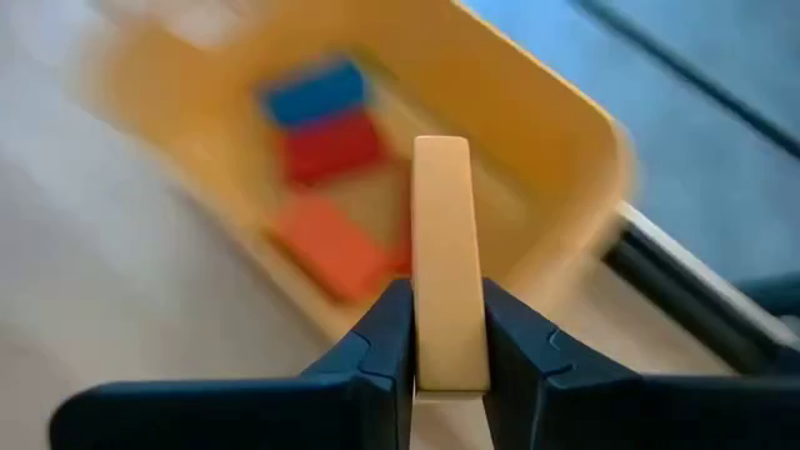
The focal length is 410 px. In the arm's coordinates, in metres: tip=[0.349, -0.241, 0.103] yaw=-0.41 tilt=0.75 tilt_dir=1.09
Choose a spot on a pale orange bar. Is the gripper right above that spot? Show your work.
Pale orange bar: pixel (446, 238)
Going straight down, the gripper lands at: (446, 295)
Offset right in the picture: about -0.002 m
Offset up in the picture: about 0.010 m
Picture right, in the arm's axes = (cos(yaw), sin(yaw)) = (cos(-0.41), sin(-0.41)) = (0.917, -0.399)
Picture up, in the arm's axes = (-sin(yaw), cos(yaw)) = (0.399, 0.917)
Move = offset right * picture right + offset up * picture up = -0.002 * (0.917, -0.399) + 0.010 * (0.399, 0.917) = (0.002, 0.010) m
Goal = tip + move = (0.349, -0.241) + (0.002, 0.010) = (0.351, -0.231) m
Distance to move = sqrt(0.002^2 + 0.010^2) = 0.010 m
Lined up (within 0.02 m)? 0.010 < 0.02, so yes
